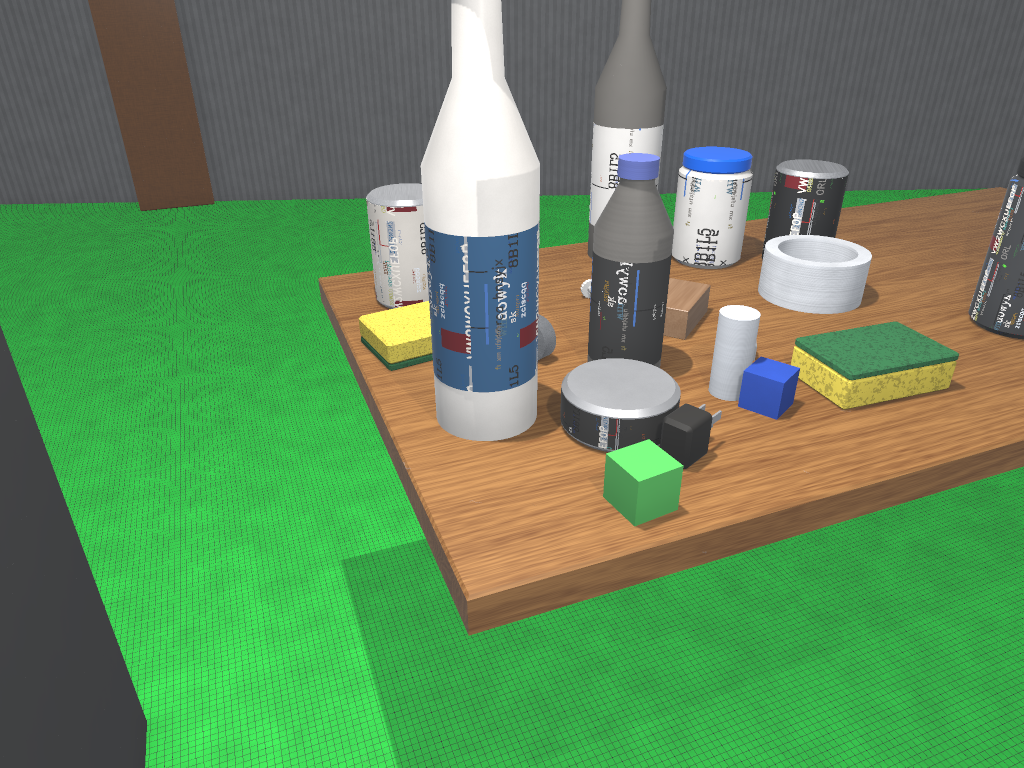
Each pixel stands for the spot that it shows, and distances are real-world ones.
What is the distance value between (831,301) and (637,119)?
27.1 cm

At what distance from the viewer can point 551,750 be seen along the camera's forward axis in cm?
98.1

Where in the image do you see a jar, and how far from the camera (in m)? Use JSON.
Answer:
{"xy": [711, 206], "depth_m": 0.797}

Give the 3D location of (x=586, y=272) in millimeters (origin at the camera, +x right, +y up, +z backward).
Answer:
(83, 125, -829)

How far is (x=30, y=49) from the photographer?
121.61 inches

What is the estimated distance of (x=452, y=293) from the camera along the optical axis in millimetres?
479

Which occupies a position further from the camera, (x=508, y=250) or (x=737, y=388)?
(x=737, y=388)

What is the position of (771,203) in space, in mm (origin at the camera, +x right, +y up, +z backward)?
(288, 200, -820)

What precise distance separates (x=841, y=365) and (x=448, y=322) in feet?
0.984

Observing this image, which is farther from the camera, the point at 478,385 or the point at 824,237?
the point at 824,237

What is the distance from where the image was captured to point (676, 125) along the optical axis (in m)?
3.344

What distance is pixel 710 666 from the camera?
3.606 feet

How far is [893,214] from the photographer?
1023 mm

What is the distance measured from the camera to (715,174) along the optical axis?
0.785m

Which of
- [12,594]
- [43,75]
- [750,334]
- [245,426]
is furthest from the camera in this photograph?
[43,75]

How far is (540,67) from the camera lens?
10.512 ft

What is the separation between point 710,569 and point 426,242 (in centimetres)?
98.0

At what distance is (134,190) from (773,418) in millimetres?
3541
